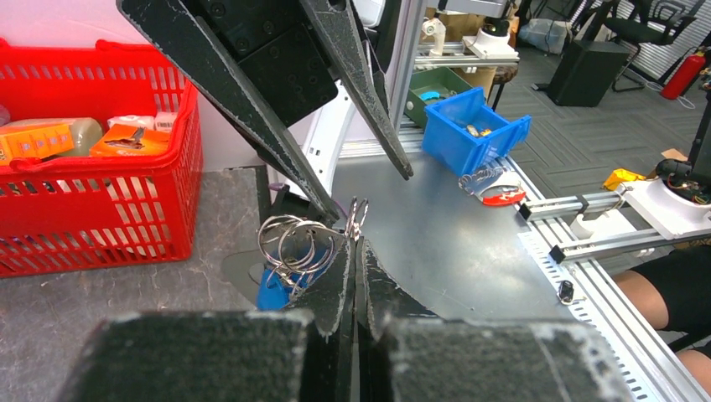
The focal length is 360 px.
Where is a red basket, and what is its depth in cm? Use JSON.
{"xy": [100, 213], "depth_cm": 46.7}
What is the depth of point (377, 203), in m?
0.74
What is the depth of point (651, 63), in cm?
351.8
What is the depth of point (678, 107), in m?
3.17
